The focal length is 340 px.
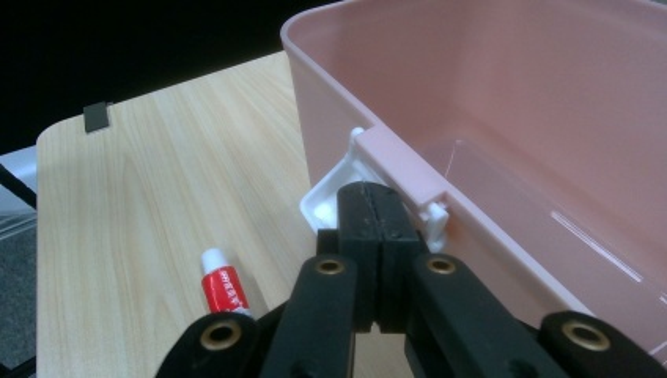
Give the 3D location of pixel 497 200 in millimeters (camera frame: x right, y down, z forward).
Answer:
(119, 8, 246)

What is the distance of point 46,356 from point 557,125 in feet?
1.088

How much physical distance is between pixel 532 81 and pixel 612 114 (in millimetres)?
50

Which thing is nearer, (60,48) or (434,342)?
(434,342)

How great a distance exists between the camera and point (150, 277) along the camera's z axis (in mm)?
219

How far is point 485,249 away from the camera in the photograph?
0.278ft

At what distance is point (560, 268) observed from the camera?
209 millimetres

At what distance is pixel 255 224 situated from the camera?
0.243m

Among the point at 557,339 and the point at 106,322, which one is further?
the point at 106,322

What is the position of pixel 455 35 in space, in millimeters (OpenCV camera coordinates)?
(81, -102, 226)

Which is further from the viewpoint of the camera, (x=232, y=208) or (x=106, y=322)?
(x=232, y=208)

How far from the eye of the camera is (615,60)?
17.6cm

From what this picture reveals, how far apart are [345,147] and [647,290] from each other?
0.206 meters

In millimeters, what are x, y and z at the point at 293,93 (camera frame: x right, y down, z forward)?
(-40, -97, 348)

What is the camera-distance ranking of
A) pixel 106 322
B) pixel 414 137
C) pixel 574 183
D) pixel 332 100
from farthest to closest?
1. pixel 414 137
2. pixel 574 183
3. pixel 106 322
4. pixel 332 100

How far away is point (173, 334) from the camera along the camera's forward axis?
19.4cm

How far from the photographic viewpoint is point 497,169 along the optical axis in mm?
263

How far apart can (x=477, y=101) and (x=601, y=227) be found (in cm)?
11.8

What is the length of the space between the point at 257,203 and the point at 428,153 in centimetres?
14.3

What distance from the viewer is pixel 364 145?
0.339 feet

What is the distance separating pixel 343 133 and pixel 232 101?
0.259 metres

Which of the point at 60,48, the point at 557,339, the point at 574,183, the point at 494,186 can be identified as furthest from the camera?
the point at 60,48

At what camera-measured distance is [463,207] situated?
0.085 metres
